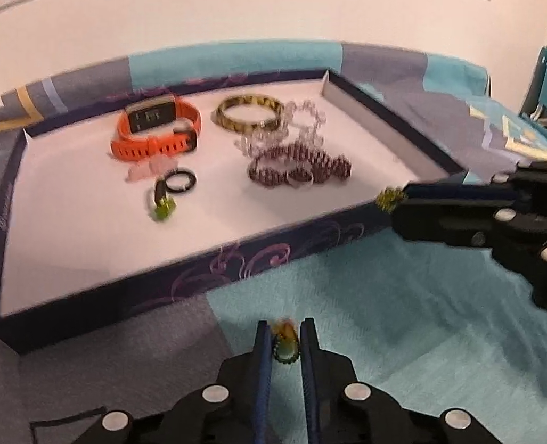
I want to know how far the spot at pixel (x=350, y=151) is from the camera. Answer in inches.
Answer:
Approx. 10.0 in.
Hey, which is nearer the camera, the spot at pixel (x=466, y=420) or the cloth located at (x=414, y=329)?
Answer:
The spot at pixel (x=466, y=420).
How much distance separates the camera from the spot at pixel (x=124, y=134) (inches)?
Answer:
Approx. 9.2 in.
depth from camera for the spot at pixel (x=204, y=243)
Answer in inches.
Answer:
Approx. 6.9 in.
